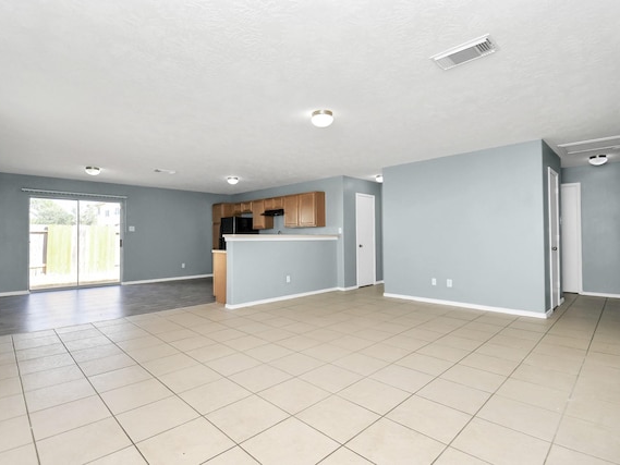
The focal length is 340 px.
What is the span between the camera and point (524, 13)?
2.03 m

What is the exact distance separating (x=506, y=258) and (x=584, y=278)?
277 cm

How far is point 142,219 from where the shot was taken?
27.4ft

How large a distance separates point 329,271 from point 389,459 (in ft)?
17.5

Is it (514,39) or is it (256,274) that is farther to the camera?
(256,274)

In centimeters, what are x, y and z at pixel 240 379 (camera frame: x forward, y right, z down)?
(266, -56, 118)

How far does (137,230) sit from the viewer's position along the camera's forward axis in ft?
27.1

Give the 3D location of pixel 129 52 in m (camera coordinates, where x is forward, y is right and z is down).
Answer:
(2.32, -1.28, -1.27)

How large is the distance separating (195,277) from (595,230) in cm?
910

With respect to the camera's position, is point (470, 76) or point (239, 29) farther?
point (470, 76)

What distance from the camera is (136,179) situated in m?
7.37

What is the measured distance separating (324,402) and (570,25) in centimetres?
291

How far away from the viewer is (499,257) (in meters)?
4.96

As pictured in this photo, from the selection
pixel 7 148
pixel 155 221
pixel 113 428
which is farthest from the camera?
pixel 155 221

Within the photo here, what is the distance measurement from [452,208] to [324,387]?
3.93m

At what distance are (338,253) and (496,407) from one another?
5049 millimetres

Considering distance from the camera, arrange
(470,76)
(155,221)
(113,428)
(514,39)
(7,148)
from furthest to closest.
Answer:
(155,221)
(7,148)
(470,76)
(514,39)
(113,428)

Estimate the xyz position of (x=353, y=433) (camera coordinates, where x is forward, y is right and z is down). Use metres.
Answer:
(1.93, 0.25, 1.16)

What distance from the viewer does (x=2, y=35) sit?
207 cm

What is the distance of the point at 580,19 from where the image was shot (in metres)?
2.11

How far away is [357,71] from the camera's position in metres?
2.67

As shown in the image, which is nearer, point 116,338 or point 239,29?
point 239,29

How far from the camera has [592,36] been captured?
2291 millimetres
